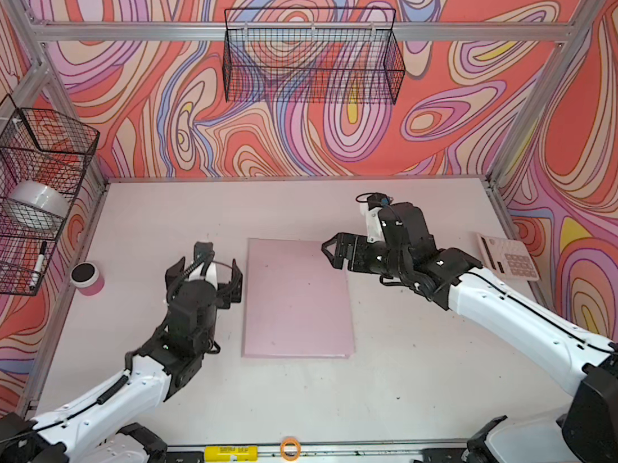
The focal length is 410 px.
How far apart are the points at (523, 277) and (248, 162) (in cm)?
79.4
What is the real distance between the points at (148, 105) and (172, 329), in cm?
68.0
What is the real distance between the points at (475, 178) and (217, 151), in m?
0.796
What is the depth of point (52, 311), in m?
1.009
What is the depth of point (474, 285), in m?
0.541
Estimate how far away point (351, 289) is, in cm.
99.5
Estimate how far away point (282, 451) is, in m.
0.764
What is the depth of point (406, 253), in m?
0.623
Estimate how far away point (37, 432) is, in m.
0.436
